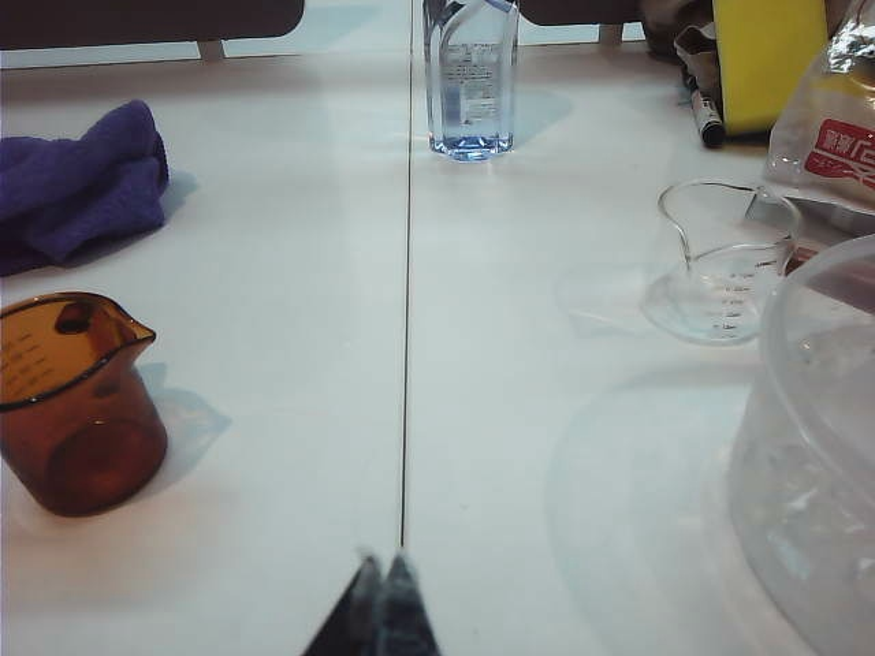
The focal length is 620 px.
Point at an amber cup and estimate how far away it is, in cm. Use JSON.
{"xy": [77, 403], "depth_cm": 19.8}
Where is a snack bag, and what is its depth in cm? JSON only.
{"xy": [836, 129], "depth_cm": 32.5}
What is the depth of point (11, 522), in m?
0.226
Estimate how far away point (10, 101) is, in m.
0.564
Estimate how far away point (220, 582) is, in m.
0.206
